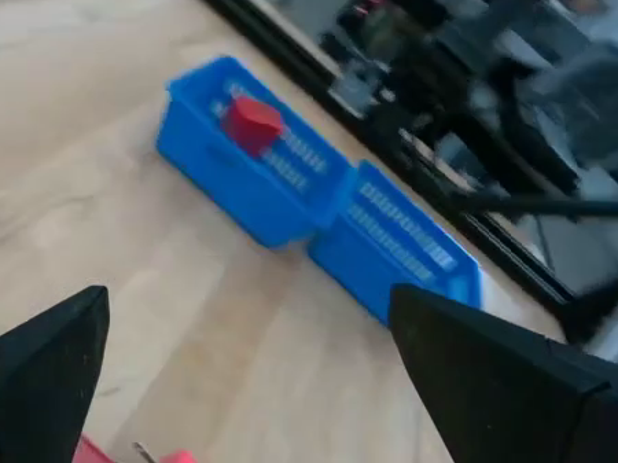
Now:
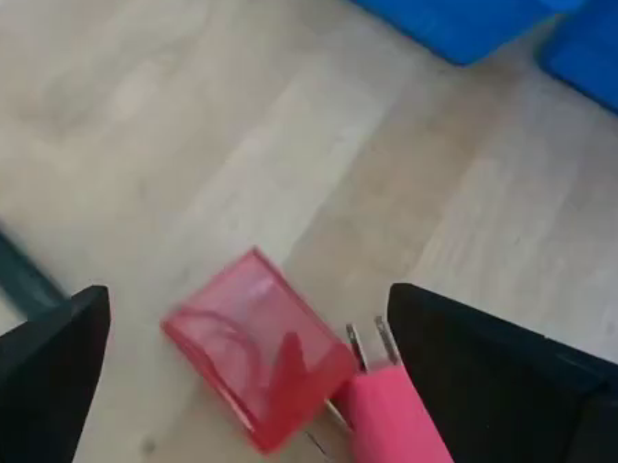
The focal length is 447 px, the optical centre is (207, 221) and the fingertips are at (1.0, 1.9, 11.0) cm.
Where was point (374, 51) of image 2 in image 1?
[216, 229]
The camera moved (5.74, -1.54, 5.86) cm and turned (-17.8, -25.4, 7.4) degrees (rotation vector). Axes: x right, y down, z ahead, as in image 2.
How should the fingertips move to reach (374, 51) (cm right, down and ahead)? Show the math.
Match in image 1: (216, 229)
Lens distortion: small
Without the rotation = (216, 229) rotated by (17.8, 25.4, -7.4) degrees = (428, 60)
Parallax in x = 428 - 374 = 54 px
Pixels from centre = 428 - 207 = 221 px
Depth = (focal length × move right - pixels from centre × move ahead) / parallax = (447 × 5.74 - 221 × 5.86) / 54 = (2565.78 - 1295.06) / 54 = 1270.72 / 54 = 23.5 cm
Right of the camera = (x - centre x) × depth / focal length = (374 - 207) × 23.5 / 447 = 8.8 cm
Down from the camera = (y - centre y) × depth / focal length = (51 - 221) × 23.5 / 447 = -8.9 cm
From the fingertips = (right, down, depth) - fingertips = (8.8, -8.9, 23.5) - (1.0, 1.9, 11.0) = (7.8, -10.8, 12.5) cm
If I closed now, would that point be between the fingertips? no
